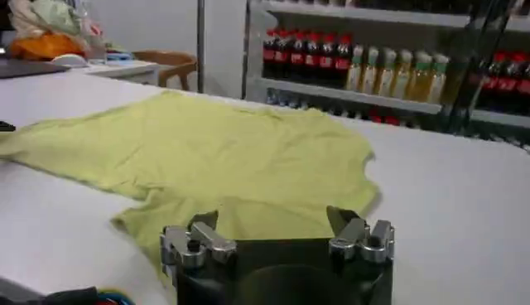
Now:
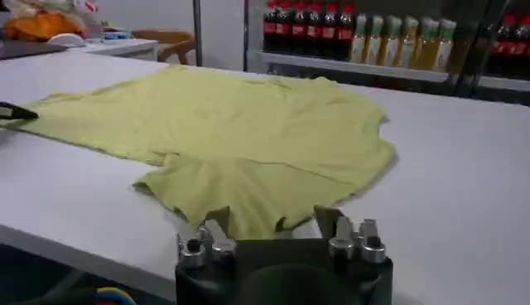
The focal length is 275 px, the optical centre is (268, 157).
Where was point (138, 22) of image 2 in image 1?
[143, 43]
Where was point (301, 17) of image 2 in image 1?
[299, 46]
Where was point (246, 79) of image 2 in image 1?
[239, 107]
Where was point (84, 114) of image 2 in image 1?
[73, 141]
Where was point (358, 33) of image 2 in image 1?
[354, 63]
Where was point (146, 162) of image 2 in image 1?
[130, 196]
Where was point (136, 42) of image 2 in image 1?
[137, 64]
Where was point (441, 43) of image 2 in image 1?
[435, 76]
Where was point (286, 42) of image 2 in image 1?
[285, 69]
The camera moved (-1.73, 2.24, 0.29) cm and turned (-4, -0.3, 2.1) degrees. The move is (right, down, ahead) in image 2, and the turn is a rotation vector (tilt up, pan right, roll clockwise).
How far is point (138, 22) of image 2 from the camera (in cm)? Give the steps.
Same point in image 1: (143, 43)
Lens distortion: small
Corrected for the turn = (143, 43) rotated by (4, 0.3, -2.1) degrees = (136, 25)
Shift in y = 25 - 22 = 3 px, too small to triangulate
Estimated depth ≈ 216.5 cm
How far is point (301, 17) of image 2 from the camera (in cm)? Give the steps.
Same point in image 1: (299, 46)
Lens distortion: small
Corrected for the turn = (299, 46) rotated by (4, 0.3, -2.1) degrees = (297, 22)
Shift in y = 22 - 17 = 5 px, too small to triangulate
Estimated depth ≈ 129.9 cm
